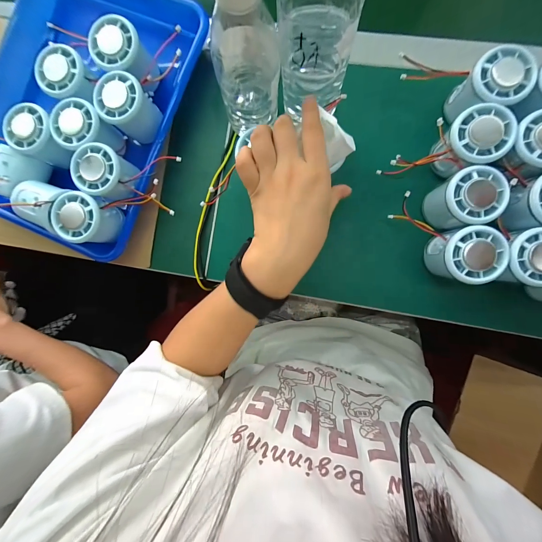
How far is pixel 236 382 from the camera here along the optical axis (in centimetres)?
32.0

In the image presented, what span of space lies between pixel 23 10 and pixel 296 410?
22.88 inches

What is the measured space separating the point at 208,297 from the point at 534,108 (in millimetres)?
374

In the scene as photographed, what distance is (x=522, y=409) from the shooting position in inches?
14.95

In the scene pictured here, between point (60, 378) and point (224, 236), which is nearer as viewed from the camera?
point (224, 236)

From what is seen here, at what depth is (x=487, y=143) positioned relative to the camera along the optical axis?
24.8 cm

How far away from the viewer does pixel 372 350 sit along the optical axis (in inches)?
15.85

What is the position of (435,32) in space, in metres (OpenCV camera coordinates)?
(0.887, -1.281, 1.355)

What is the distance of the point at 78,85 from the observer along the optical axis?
283 mm

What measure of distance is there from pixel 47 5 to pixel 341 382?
2.019 feet

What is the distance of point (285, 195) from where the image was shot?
8.26 inches

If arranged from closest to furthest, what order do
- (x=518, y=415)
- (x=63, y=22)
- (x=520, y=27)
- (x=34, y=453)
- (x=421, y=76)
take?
(x=34, y=453) < (x=421, y=76) < (x=63, y=22) < (x=518, y=415) < (x=520, y=27)

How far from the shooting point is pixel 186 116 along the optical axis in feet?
1.08

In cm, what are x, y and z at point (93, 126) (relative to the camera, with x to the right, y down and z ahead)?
(-19.6, -16.0, 27.8)

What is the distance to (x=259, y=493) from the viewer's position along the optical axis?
0.18 metres

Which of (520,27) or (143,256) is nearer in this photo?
(143,256)

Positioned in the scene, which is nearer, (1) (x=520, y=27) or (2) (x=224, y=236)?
(2) (x=224, y=236)

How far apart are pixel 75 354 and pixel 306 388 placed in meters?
0.37

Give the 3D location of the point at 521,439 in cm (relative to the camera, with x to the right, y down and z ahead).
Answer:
(37.0, 24.9, 37.3)

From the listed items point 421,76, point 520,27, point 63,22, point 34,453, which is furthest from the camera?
point 520,27

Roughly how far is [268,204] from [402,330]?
14.23 inches

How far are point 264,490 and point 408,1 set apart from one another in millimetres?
2134

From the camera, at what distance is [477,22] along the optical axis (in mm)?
1088
